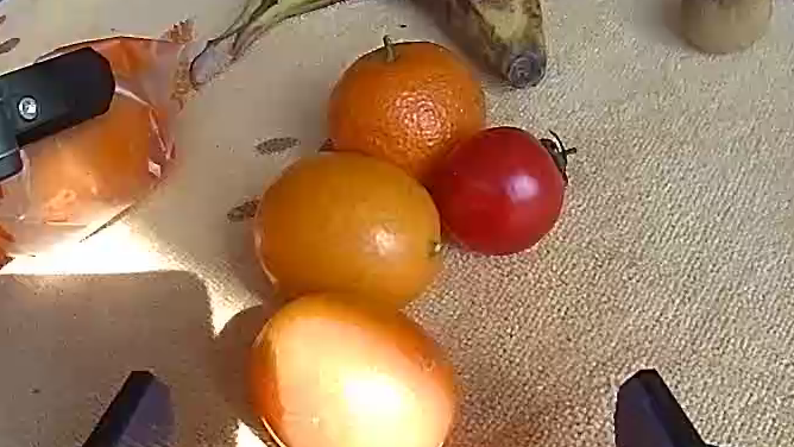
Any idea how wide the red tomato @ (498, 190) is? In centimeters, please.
3.1 centimeters
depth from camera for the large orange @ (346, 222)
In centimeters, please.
15.5 centimeters
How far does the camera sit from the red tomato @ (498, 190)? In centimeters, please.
16.1 centimeters
